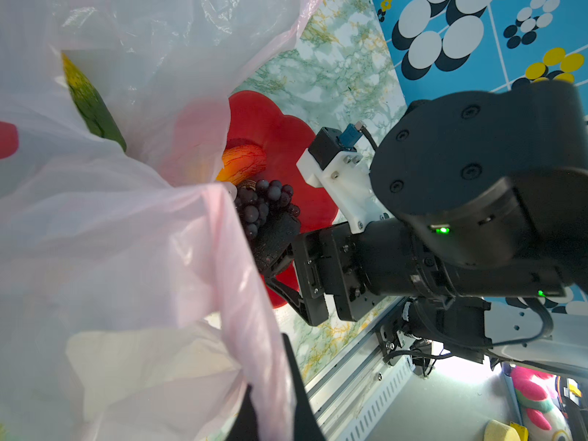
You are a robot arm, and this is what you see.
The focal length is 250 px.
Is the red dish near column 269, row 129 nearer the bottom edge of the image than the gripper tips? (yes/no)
No
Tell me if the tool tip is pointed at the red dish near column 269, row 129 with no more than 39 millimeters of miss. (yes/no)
Yes
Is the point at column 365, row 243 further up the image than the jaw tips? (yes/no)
Yes
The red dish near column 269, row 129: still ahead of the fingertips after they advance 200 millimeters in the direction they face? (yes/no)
Yes
